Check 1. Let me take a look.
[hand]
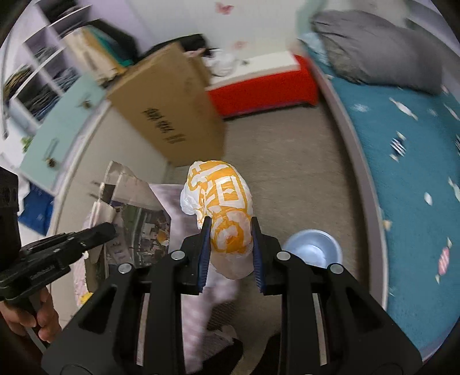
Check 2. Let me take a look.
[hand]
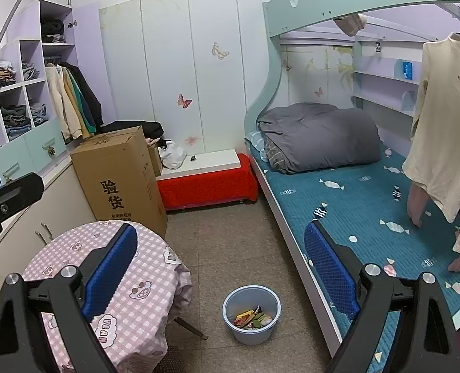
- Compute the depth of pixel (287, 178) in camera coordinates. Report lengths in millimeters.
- Roughly 1426 mm
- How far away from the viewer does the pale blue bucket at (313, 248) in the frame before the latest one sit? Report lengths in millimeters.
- Roughly 743 mm
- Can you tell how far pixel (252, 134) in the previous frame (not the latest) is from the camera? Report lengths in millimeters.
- Roughly 1322 mm
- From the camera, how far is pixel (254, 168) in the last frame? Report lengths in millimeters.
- Roughly 1796 mm
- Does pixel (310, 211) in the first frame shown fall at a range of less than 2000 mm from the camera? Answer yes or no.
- Yes
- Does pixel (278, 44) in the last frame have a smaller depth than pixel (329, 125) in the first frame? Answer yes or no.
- No
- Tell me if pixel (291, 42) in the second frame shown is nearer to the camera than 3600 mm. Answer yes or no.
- Yes
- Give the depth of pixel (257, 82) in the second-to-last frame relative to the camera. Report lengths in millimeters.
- Roughly 1093 mm
